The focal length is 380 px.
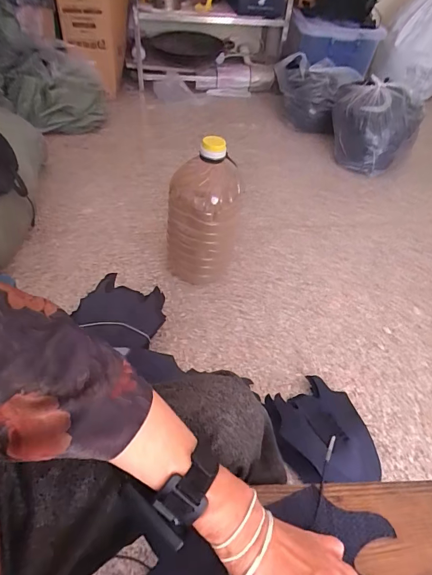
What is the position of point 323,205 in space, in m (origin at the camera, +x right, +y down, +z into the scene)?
(0.378, -0.286, 1.312)

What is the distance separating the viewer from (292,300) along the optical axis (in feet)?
3.48

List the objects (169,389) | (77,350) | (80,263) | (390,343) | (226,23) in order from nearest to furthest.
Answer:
(77,350) < (169,389) < (390,343) < (80,263) < (226,23)

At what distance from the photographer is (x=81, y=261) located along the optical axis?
43.35 inches

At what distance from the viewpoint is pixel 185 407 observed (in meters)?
0.38

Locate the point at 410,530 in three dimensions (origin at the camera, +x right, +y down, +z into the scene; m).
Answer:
(0.192, 0.239, 0.372)

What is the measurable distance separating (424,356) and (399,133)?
824 mm

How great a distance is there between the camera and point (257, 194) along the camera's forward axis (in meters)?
1.30

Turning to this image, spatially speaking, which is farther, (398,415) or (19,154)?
(19,154)

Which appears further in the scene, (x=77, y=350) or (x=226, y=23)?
(x=226, y=23)

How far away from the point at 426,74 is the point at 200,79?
1.11 m

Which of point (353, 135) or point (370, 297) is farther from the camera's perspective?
point (353, 135)

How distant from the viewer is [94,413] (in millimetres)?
283

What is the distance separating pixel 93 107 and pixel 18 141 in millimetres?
310

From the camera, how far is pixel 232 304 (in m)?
1.04

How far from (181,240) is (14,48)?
130.8 cm

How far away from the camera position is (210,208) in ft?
2.81

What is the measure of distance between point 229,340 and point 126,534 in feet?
2.02

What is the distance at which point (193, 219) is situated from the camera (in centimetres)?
90.7

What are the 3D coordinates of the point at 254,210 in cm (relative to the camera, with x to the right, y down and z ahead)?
(12.6, -25.8, 124.5)

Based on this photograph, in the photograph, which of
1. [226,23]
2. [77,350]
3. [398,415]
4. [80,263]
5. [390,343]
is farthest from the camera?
[226,23]

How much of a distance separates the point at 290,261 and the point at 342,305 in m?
0.20

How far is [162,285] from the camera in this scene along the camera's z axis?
105.1 cm
